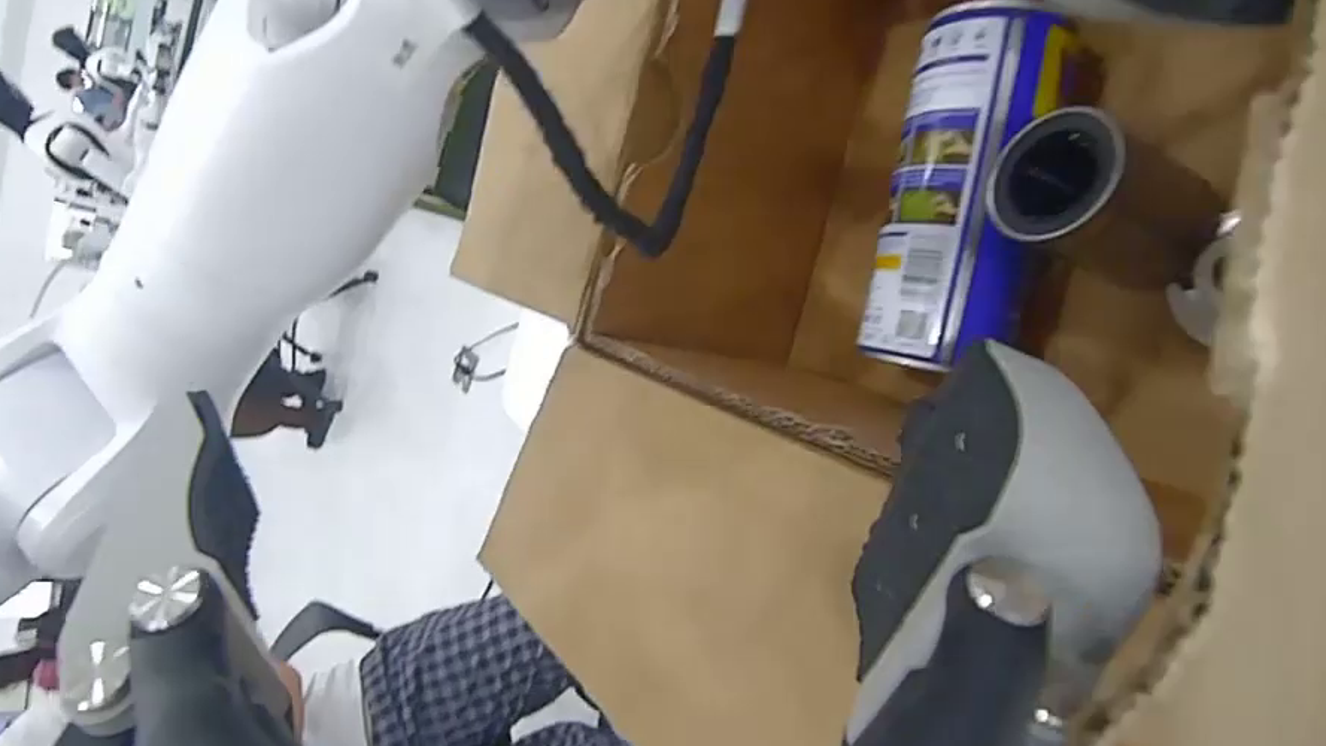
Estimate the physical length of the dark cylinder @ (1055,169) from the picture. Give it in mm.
Approx. 86 millimeters.
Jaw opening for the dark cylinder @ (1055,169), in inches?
Approx. 1.8 inches.
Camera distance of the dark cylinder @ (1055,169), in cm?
Approx. 26.2 centimeters.
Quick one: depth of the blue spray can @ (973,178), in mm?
Approx. 288 millimeters.
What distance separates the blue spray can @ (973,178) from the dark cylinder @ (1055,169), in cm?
Approx. 3.2 centimeters.
